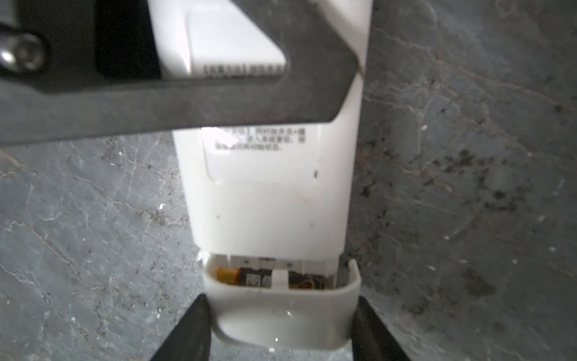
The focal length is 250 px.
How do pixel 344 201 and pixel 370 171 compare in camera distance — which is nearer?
pixel 344 201

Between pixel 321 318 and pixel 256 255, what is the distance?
1.14 inches

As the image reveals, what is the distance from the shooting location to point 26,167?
0.454ft

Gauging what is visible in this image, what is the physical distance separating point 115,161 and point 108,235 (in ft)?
0.129

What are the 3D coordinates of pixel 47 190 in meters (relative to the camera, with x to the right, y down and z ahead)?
(-0.137, 0.005, 0.138)

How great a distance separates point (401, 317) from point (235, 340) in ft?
0.232

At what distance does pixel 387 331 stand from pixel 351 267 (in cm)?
2.2

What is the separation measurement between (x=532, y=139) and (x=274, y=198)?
95mm

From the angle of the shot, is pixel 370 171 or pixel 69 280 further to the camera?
pixel 69 280

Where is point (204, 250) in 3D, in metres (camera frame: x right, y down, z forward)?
(-0.029, 0.022, 0.085)

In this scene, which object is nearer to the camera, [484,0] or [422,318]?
[484,0]

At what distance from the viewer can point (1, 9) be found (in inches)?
1.58

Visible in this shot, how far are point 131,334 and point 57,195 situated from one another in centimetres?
8.5

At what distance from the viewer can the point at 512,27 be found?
0.085 meters

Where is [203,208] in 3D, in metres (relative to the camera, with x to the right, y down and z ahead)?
(-0.027, 0.008, 0.077)

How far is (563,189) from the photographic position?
0.298 feet

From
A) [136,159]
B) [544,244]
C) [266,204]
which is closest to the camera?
[266,204]

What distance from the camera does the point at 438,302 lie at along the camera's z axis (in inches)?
4.19

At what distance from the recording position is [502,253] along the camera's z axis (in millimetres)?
98

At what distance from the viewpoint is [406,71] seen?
0.305ft

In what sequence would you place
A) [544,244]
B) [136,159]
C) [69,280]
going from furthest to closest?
[69,280], [136,159], [544,244]

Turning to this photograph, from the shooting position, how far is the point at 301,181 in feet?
0.231

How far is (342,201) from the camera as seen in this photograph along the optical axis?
7.5 cm
